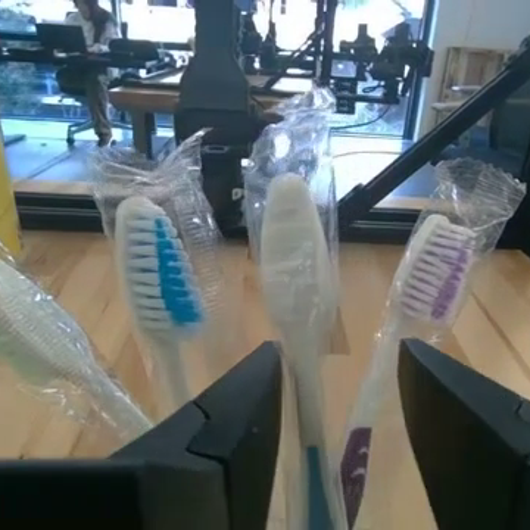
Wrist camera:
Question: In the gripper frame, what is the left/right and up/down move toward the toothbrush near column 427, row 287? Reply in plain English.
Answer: 0.025 metres to the right and 0.005 metres up in the gripper frame.

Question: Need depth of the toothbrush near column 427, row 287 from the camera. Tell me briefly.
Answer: Close to 0.134 metres.

